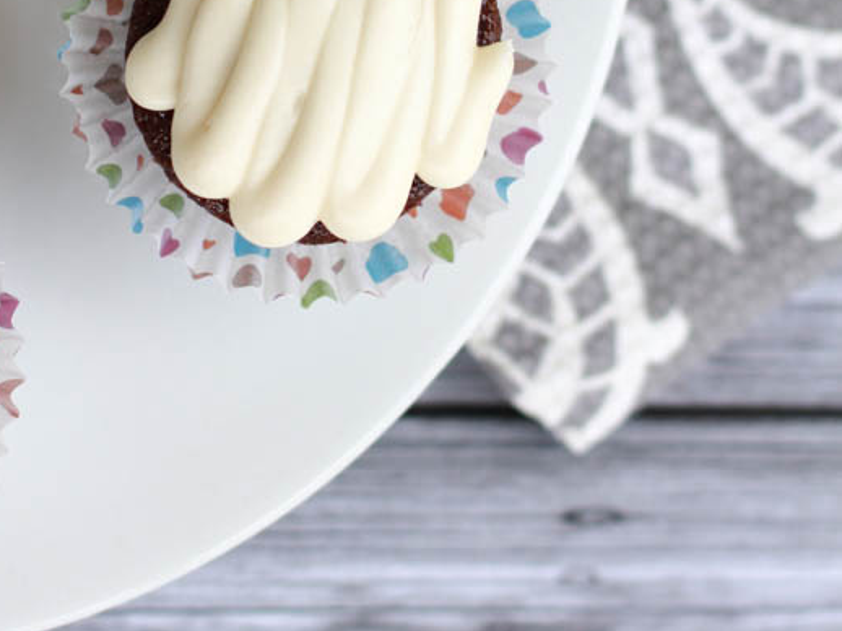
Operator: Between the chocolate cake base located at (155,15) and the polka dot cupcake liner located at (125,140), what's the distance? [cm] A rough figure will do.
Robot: 2
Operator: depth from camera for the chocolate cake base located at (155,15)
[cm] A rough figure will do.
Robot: 33
